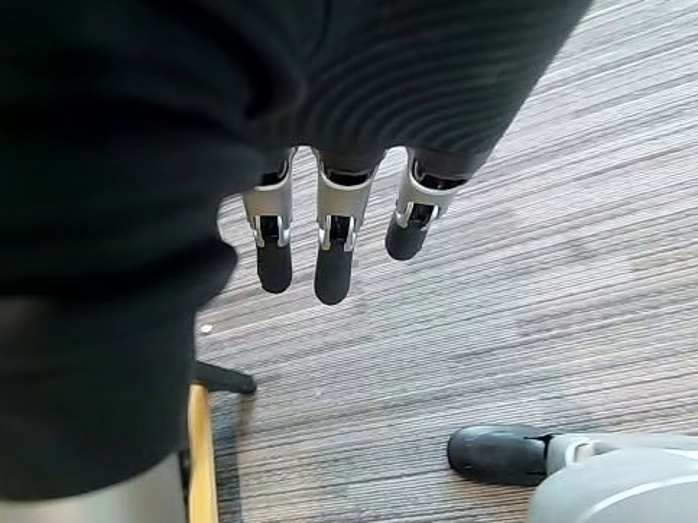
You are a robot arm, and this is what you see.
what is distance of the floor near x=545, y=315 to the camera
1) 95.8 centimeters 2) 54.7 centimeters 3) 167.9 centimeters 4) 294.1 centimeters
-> 2
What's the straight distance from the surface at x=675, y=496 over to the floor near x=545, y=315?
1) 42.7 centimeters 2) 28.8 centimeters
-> 1
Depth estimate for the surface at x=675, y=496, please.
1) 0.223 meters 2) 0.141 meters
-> 2
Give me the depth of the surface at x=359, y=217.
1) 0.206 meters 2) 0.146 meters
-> 2
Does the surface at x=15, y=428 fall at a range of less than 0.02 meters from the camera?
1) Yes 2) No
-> 2
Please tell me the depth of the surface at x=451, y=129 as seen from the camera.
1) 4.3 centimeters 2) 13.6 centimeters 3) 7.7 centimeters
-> 3
